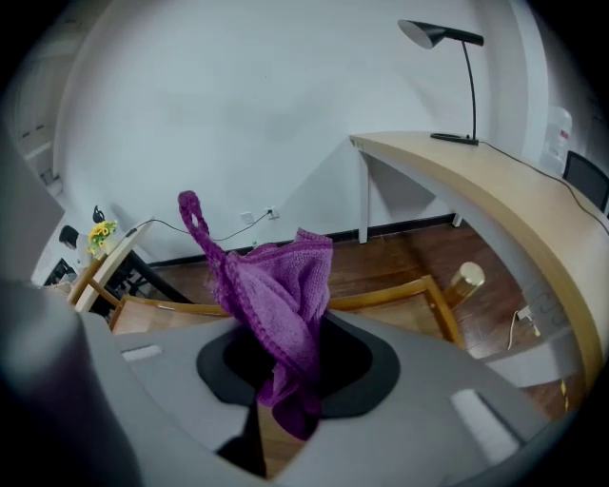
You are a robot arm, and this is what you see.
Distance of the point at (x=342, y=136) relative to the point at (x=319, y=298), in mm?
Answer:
805 mm
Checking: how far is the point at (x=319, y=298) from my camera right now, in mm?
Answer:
88 mm
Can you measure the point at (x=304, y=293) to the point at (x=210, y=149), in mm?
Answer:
991 mm
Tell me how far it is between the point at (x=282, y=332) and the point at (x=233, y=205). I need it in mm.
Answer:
1035 mm
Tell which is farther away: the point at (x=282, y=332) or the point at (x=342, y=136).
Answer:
The point at (x=342, y=136)
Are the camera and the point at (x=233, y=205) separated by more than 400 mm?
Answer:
Yes
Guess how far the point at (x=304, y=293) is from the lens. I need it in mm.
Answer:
87 mm
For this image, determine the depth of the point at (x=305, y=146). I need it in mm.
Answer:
676 mm
